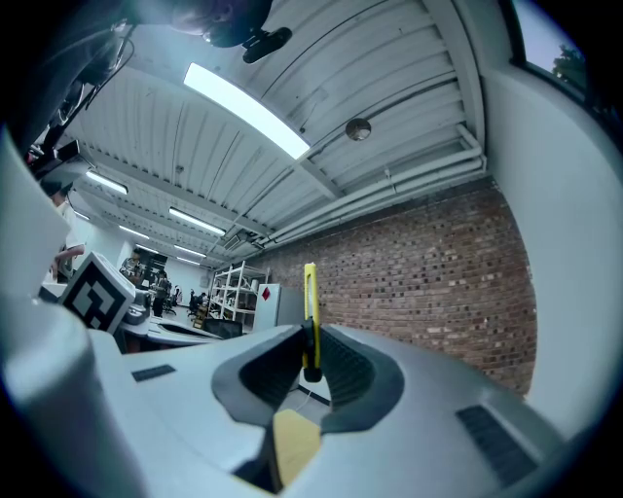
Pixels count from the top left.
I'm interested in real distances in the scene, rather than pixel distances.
est. distance the point at (x=204, y=254) to the point at (x=419, y=175) ... 17.7 ft
depth reading for the point at (x=196, y=184) ... 6.2 ft
the point at (x=371, y=139) depth (from camera) ... 4.0 ft
sensor-to-point at (x=348, y=248) distance ... 6.3 ft
real distance the point at (x=196, y=184) to the point at (x=248, y=222) ... 3.9 ft
distance camera to the point at (x=248, y=222) ... 9.0 ft
the point at (x=419, y=175) range from camera ... 3.9 ft
